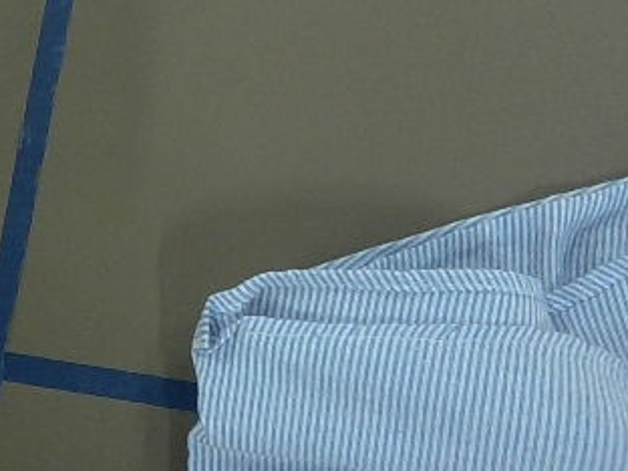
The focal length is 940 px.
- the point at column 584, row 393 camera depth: 314mm
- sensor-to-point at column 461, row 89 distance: 341mm
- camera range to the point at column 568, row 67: 345mm
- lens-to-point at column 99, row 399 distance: 322mm
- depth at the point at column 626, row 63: 347mm
